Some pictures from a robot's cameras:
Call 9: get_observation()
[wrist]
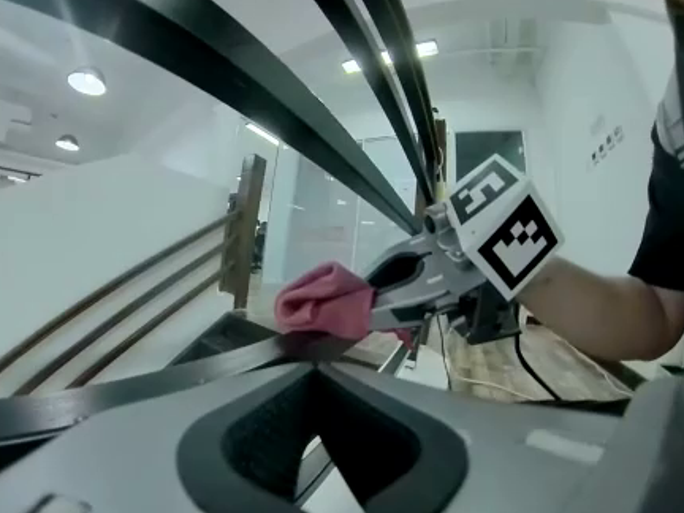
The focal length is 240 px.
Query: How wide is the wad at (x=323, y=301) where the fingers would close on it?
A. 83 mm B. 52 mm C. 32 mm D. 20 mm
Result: A
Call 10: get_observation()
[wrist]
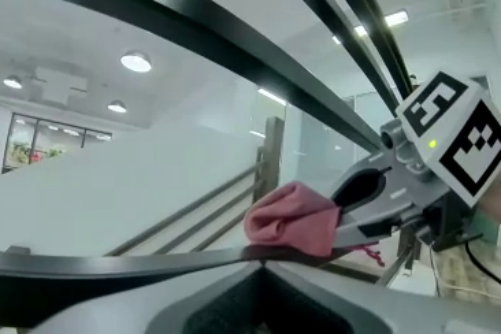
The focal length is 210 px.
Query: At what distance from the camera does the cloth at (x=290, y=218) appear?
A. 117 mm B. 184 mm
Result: B
